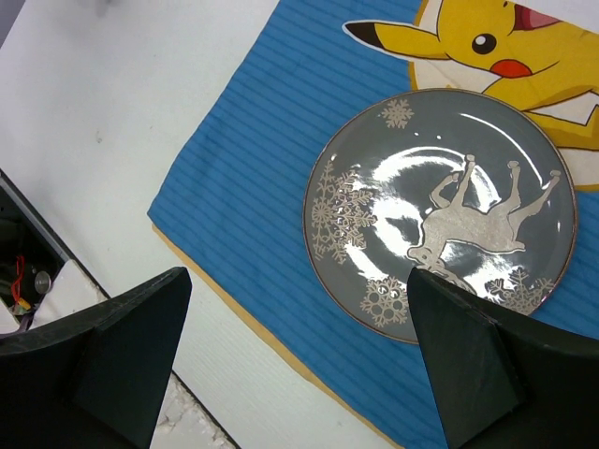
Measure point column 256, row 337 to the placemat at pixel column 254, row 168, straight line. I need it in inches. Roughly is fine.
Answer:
Somewhere around 7in.
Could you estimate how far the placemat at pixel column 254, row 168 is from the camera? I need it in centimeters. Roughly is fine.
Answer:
I'd say 38cm.
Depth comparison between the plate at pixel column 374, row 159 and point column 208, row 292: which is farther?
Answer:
Point column 208, row 292 is further.
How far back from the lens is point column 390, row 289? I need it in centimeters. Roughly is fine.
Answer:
That's 32cm.
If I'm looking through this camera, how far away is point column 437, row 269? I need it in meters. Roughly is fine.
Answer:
0.31m, roughly.
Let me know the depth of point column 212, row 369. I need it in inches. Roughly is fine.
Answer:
Depth: 15in.
